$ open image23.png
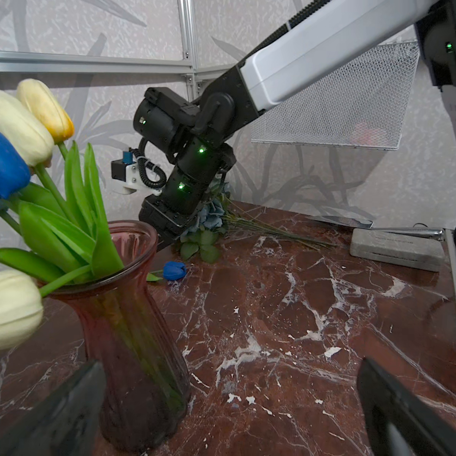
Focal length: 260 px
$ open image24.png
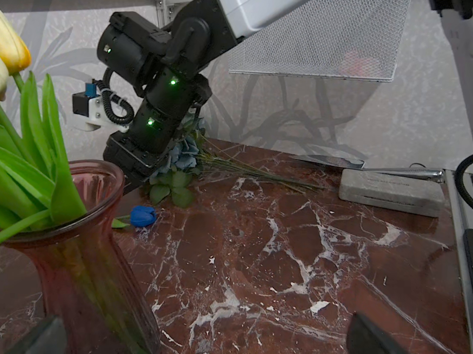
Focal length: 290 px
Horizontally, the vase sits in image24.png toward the left.
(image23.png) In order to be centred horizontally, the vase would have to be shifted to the right.
